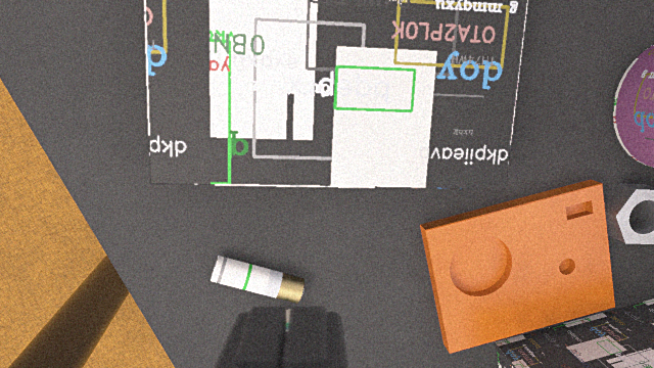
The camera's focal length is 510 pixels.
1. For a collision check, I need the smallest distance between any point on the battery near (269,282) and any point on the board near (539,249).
7.2 cm
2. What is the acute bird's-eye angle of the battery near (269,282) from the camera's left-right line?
18 degrees
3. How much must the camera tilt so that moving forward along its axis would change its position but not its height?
76 degrees
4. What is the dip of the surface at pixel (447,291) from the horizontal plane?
0 degrees
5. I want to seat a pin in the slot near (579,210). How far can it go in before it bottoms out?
0.6 cm
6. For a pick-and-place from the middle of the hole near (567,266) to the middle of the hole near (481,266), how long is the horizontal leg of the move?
5.3 cm
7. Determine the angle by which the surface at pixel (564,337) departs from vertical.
0 degrees
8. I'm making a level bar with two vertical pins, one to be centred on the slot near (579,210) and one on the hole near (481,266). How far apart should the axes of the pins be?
6.5 cm
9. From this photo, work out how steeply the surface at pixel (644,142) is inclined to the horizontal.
90 degrees
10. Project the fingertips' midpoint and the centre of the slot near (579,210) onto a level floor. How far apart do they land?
17.4 cm
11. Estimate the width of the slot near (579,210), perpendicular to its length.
0.8 cm
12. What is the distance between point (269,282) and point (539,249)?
15.5 cm
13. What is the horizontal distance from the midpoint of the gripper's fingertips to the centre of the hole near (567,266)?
17.8 cm
